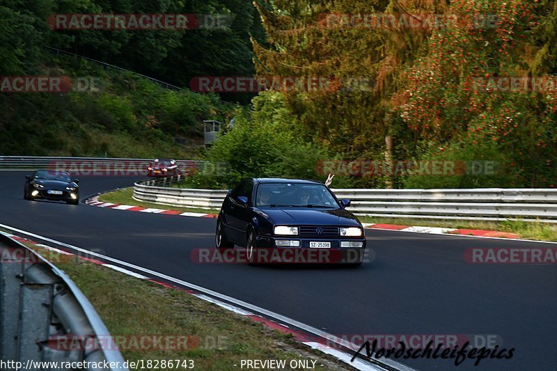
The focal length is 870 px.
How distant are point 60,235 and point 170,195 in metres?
16.9

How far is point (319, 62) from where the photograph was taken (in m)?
37.1

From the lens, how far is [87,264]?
1275cm

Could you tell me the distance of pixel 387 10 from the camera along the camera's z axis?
106ft

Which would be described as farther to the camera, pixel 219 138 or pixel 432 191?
pixel 219 138

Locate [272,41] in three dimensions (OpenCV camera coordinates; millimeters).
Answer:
(-265, -6454, 39062)

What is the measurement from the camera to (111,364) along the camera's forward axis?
3633 mm

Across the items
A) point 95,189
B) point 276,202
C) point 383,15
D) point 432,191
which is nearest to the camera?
point 276,202

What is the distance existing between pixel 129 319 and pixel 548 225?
13.5 meters

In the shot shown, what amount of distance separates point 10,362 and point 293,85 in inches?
1289

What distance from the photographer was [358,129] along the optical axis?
36.2m

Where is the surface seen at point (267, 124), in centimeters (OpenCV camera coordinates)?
(-49, -261, 3722)

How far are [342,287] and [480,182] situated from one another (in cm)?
1543

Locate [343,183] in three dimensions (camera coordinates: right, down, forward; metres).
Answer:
(2.52, -0.08, 33.75)

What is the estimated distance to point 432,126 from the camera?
88.1ft

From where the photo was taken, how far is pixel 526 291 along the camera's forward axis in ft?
35.7

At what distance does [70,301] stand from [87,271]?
7377 millimetres

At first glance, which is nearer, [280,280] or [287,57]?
[280,280]

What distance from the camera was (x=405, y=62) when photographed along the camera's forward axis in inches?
1277

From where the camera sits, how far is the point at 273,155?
117ft

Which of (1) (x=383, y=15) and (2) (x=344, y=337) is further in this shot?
(1) (x=383, y=15)

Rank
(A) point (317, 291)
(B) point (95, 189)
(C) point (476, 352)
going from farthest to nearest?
(B) point (95, 189)
(A) point (317, 291)
(C) point (476, 352)

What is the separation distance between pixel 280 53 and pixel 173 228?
18911 millimetres
